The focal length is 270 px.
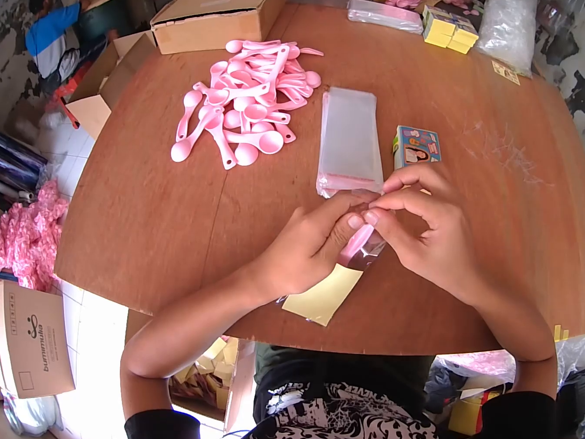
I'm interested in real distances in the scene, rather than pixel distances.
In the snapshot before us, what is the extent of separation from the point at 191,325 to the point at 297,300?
0.126m

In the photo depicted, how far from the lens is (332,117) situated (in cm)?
38.6

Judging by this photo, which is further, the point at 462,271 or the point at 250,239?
the point at 250,239

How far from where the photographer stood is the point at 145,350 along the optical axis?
258 millimetres

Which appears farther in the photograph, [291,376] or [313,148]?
[291,376]

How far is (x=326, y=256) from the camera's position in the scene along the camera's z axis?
241mm

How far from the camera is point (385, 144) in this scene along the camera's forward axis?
15.44 inches

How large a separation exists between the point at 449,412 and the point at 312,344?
1.246m

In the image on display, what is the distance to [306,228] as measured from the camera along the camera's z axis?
23.7 centimetres

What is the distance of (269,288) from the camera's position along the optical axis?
0.830ft

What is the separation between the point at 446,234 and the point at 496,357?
523mm

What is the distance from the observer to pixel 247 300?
0.252 m

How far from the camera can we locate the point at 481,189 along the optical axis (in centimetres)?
36.5

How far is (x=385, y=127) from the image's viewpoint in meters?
0.408

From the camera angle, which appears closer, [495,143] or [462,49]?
[495,143]

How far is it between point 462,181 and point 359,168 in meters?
0.180

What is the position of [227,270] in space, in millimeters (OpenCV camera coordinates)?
(-86, 65, 341)

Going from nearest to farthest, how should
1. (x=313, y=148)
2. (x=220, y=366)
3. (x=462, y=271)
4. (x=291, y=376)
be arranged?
(x=462, y=271), (x=313, y=148), (x=291, y=376), (x=220, y=366)

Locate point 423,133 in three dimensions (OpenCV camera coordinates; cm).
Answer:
(18.9, -12.9, 34.9)

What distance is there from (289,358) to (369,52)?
0.657 m

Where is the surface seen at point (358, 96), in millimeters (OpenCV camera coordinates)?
(101, -202, 399)

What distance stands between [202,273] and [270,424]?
0.264m

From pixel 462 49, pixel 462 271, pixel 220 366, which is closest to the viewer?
pixel 462 271
